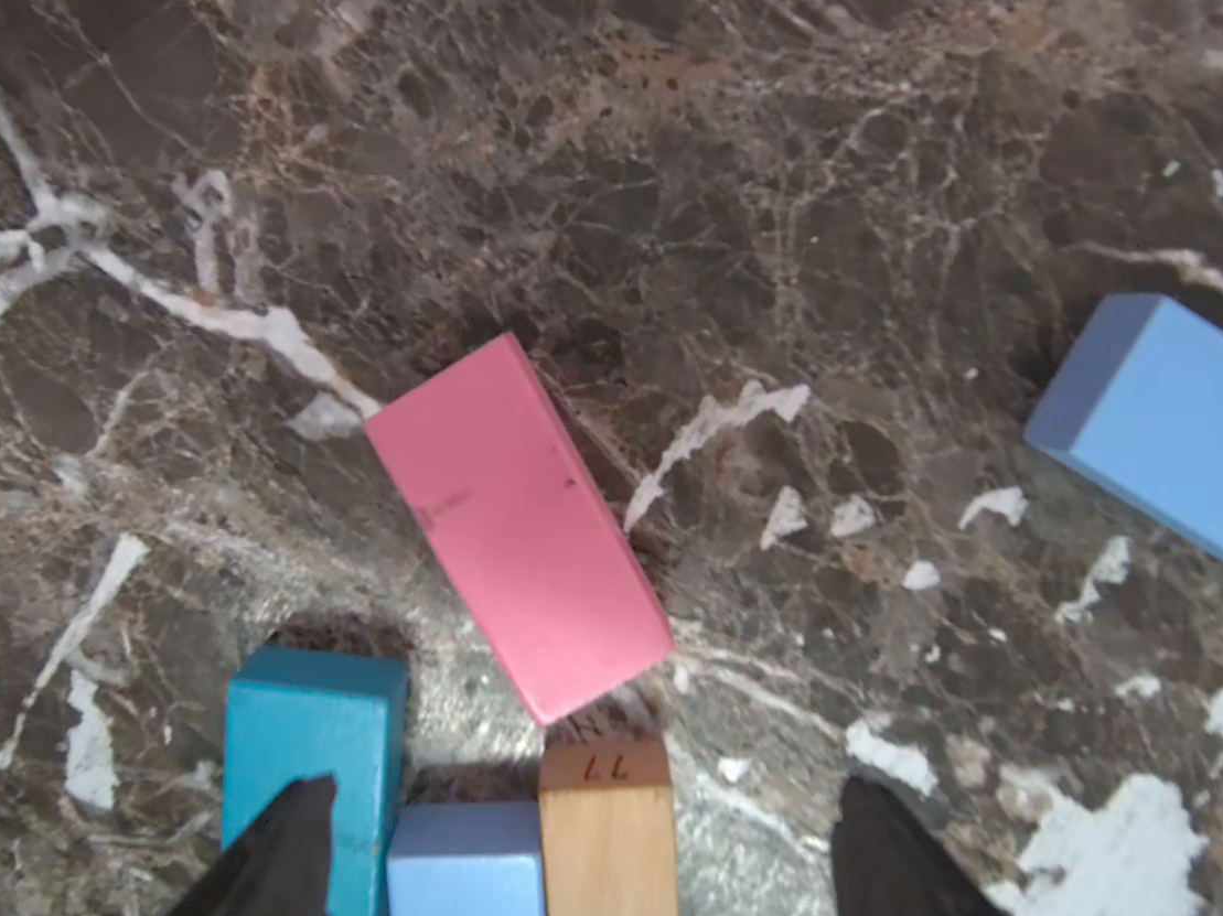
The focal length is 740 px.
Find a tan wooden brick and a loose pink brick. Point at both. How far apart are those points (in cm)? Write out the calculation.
Tan wooden brick: pixel (610, 903), depth ~ 13.6 cm
Loose pink brick: pixel (516, 528), depth ~ 12.8 cm
Gap across the image ~ 6.8 cm
Depth gap = 13.6 - 12.8 = 0.8 cm
Distance = sqrt(gap across the image**2 + depth gap**2) = sqrt(6.8**2 + 0.8**2) = 6.8 cm
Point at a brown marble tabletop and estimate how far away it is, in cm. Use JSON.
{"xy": [578, 33], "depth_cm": 13.2}
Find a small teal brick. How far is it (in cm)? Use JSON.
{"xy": [312, 731], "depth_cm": 13.4}
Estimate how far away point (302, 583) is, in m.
0.15
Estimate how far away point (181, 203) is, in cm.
13.6
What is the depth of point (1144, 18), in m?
0.13
